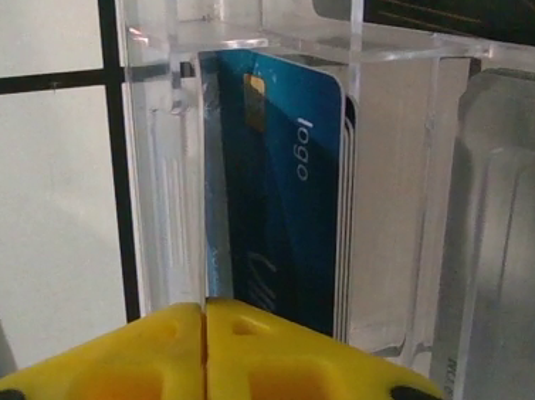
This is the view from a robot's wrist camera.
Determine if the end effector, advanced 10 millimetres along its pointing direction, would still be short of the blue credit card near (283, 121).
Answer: Yes
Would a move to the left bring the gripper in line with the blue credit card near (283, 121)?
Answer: No
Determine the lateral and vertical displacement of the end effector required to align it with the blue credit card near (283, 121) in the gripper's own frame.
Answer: Right: 15 millimetres, then up: 27 millimetres
